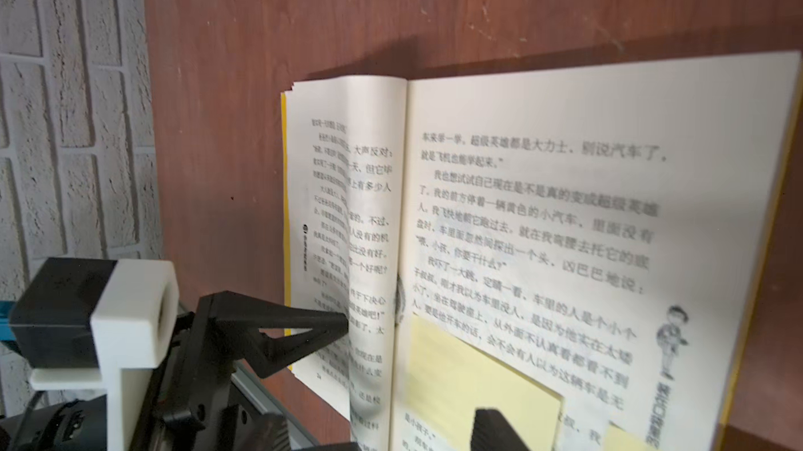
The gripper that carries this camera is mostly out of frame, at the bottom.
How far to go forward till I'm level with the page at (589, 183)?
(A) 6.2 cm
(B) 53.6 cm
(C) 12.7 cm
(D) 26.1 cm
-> (A)
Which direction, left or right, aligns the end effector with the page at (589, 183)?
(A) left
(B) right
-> (B)
